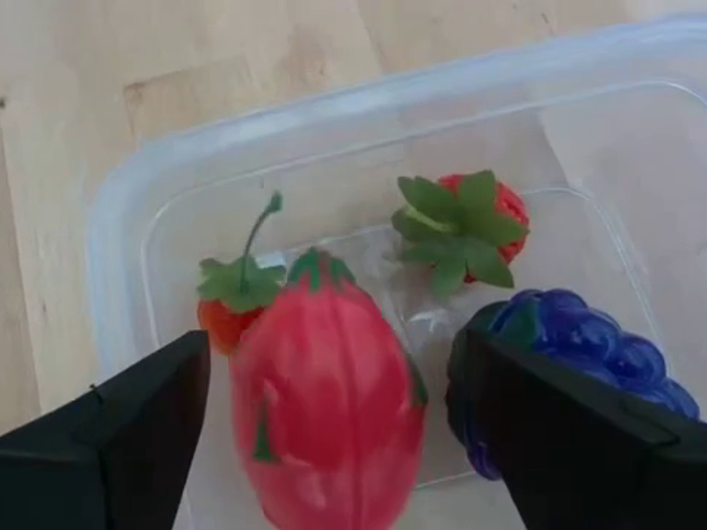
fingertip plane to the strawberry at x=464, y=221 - 2.5 cm.
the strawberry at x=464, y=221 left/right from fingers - Right: 3.5 cm.
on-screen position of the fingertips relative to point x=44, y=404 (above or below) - Above.
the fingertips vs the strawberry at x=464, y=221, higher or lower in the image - Lower.
